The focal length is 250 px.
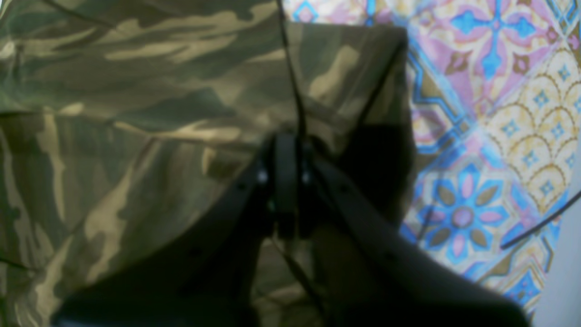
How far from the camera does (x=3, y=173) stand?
0.15m

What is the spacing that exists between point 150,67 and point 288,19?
0.09 meters

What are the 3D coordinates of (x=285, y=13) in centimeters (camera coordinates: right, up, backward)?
(-0.3, 9.0, -14.8)

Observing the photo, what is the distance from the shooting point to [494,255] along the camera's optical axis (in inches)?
7.61

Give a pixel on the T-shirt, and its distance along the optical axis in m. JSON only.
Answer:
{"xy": [113, 91], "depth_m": 0.146}

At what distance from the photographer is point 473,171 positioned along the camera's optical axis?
0.592 feet

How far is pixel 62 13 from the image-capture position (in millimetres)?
141

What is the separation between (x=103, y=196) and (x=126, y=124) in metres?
0.05

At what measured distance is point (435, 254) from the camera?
0.19 metres

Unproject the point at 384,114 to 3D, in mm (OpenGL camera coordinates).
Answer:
(57, 30, -153)

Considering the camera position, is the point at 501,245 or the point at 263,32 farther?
the point at 501,245

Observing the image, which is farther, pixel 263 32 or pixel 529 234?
pixel 529 234

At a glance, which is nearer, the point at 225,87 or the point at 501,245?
the point at 225,87

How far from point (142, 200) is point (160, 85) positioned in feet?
0.23

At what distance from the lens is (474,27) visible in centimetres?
16.2

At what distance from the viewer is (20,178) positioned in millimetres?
156

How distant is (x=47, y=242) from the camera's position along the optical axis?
162mm

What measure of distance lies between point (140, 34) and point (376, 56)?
0.14m
